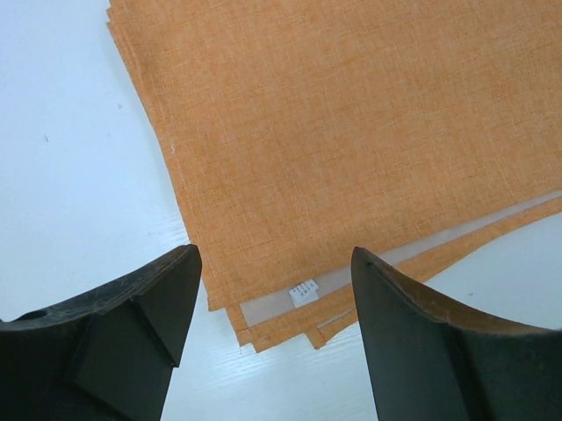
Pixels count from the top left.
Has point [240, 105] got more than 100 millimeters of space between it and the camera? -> Yes
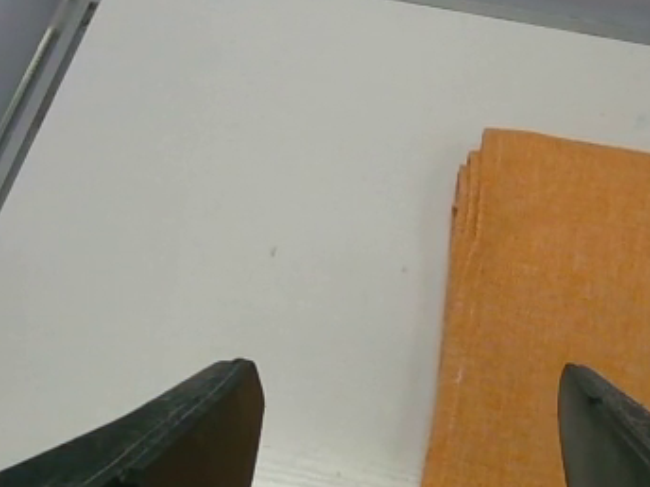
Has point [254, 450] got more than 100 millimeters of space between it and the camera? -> Yes
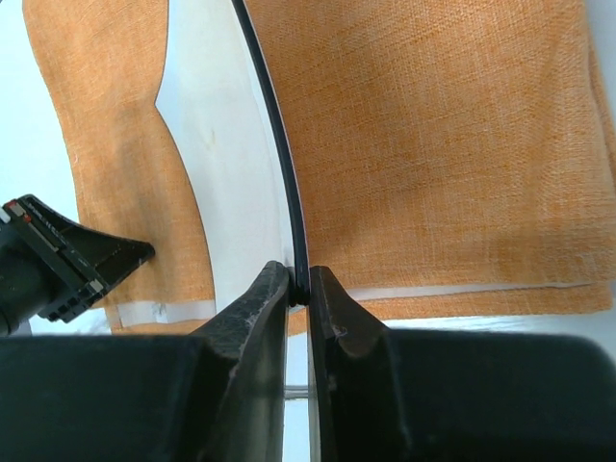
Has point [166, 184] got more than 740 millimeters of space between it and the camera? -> No
